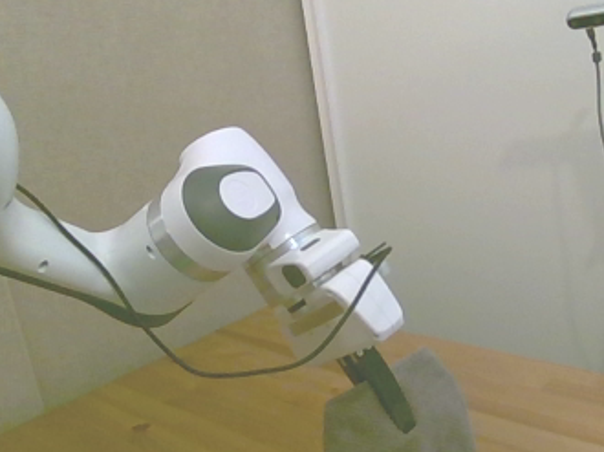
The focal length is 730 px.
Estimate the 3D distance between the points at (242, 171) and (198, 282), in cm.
10.6
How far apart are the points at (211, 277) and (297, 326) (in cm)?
15.8
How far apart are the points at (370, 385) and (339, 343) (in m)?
0.056
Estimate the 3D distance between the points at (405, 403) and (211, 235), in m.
0.269
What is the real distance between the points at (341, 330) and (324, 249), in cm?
8.5
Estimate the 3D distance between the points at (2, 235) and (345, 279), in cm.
27.5
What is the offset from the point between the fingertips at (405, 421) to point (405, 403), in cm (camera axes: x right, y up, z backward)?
0.0, 2.0, 0.5
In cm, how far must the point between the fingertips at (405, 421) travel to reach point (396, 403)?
2.5
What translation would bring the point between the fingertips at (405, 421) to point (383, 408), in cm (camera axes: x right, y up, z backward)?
-2.2, 1.4, 0.5
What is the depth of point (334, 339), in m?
0.712
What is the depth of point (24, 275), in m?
0.589
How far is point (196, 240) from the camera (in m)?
0.603
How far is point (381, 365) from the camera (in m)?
0.721
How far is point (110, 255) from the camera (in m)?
0.647
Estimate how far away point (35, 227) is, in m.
0.595
